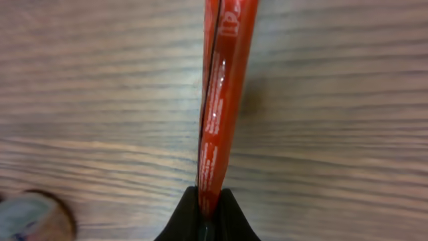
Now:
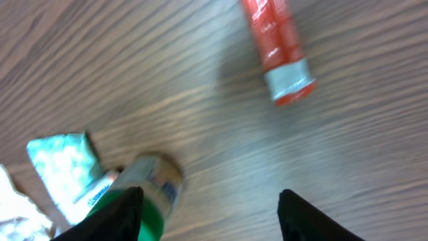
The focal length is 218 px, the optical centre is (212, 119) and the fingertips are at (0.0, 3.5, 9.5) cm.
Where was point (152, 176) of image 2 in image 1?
[25, 235]
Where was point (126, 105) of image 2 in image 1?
[40, 127]
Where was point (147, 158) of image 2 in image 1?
[40, 198]
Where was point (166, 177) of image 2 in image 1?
[47, 238]
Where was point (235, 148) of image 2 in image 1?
[152, 228]
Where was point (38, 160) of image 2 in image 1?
out of view
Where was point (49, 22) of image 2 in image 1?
out of view
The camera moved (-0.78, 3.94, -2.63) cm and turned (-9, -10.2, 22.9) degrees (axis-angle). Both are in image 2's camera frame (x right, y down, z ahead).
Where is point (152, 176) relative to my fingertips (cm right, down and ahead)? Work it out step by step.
Same point in image 1: (25, 235)
Lens distortion: small
Corrected for the turn = (25, 235) rotated by (9, 10.2, -22.9) degrees = (136, 230)
Shift in y = 230 - 176 = 54 px
Pixels from centre = 230 - 119 = 111 px
Depth = (focal length · move down - pixels from centre · move ahead) / shift = (218 · 3.94 - 111 · (-2.63)) / 54 = (858.92 - (-291.93)) / 54 = 1150.85 / 54 = 21.3 cm
Right of the camera = (x - centre x) · depth / focal length = (152 - 212) · 21.3 / 218 = -5.9 cm
Down from the camera = (y - centre y) · depth / focal length = (176 - 119) · 21.3 / 218 = 5.6 cm
From the fingertips = (right, down, depth) - fingertips = (-5.9, 5.6, 21.3) - (0.0, 3.5, 9.5) = (-5.9, 2.1, 11.8) cm
Between the fingers? no
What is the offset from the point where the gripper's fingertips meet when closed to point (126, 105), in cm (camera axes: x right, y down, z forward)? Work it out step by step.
Same point in image 1: (40, 127)
Lens distortion: small
Corrected for the turn = (40, 127) rotated by (9, 10.2, -22.9) degrees = (105, 146)
Shift in y = 146 - 105 = 41 px
Pixels from centre = 146 - 119 = 27 px
Depth = (focal length · move down - pixels from centre · move ahead) / shift = (218 · 3.94 - 27 · (-2.63)) / 41 = (858.92 - (-71.01)) / 41 = 929.93 / 41 = 22.7 cm
Right of the camera = (x - centre x) · depth / focal length = (126 - 212) · 22.7 / 218 = -9.0 cm
Down from the camera = (y - centre y) · depth / focal length = (105 - 119) · 22.7 / 218 = -1.5 cm
From the fingertips = (right, down, depth) - fingertips = (-9.0, -1.5, 22.7) - (0.0, 3.5, 9.5) = (-9.0, -5.0, 13.2) cm
Between the fingers? no
